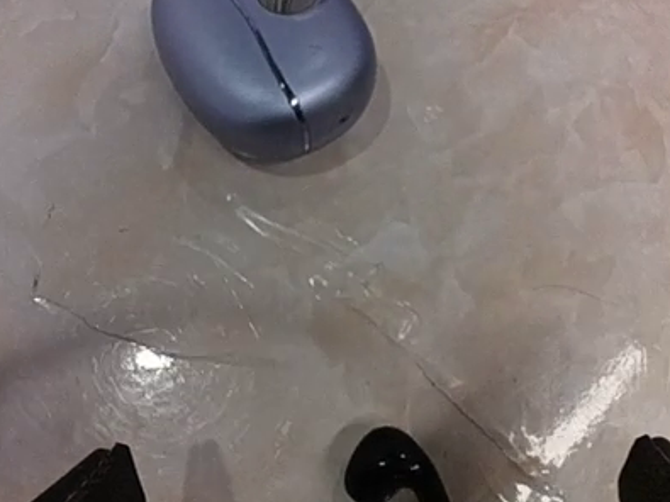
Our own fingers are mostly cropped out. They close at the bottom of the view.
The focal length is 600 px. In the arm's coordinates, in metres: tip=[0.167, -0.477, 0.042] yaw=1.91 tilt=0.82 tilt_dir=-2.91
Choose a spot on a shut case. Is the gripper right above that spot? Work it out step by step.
Shut case: pixel (265, 41)
Spot straight below the gripper: (366, 468)
Offset right in the image ~ -0.022 m
Offset up in the image ~ 0.091 m
Image right, in the arm's axes = (cos(yaw), sin(yaw)) = (cos(1.91), sin(1.91)) = (-0.333, 0.943)
Image up, in the arm's axes = (-sin(yaw), cos(yaw)) = (-0.943, -0.333)
Move = offset right * image right + offset up * image up = -0.022 * (-0.333, 0.943) + 0.091 * (-0.943, -0.333) = (-0.078, -0.051) m
Target = tip + move = (0.167, -0.477) + (-0.078, -0.051) = (0.089, -0.528) m
Length of the move = sqrt((-0.078)**2 + (-0.051)**2) = 0.093 m
Lined up (within 0.02 m)? 0.093 >= 0.02, so no
